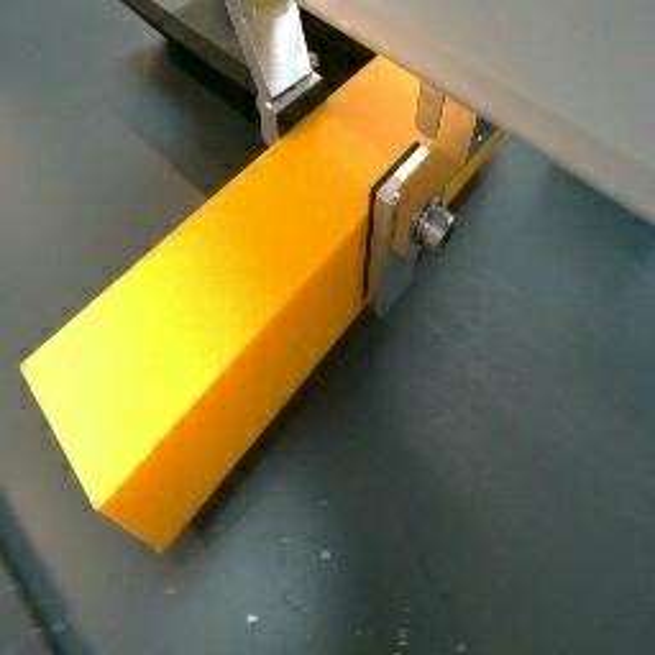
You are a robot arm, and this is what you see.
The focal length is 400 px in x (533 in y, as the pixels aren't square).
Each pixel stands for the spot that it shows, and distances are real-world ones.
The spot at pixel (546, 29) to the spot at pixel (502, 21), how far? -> Around 0.6 cm, point to point.
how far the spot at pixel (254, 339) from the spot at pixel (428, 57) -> About 6.5 cm apart.
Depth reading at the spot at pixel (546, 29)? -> Its depth is about 5.7 cm.
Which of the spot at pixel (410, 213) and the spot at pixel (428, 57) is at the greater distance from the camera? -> The spot at pixel (410, 213), by depth.
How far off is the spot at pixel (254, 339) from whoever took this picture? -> About 10.7 cm.
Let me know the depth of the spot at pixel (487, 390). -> 14.8 cm.
